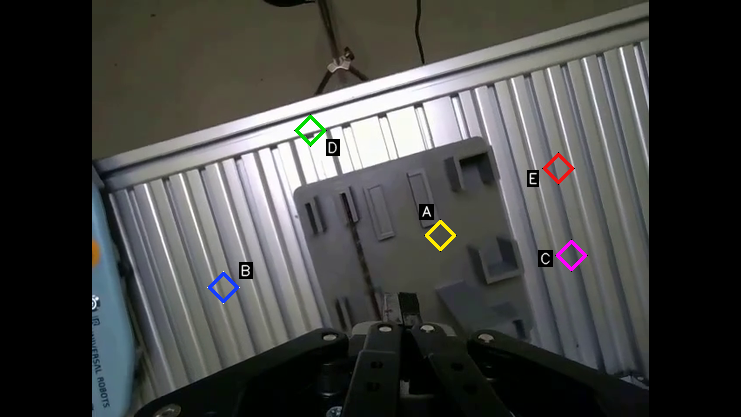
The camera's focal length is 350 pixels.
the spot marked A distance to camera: 14.1 in
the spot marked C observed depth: 14.5 in
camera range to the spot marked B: 14.4 in
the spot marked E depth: 14.3 in
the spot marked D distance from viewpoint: 14.2 in
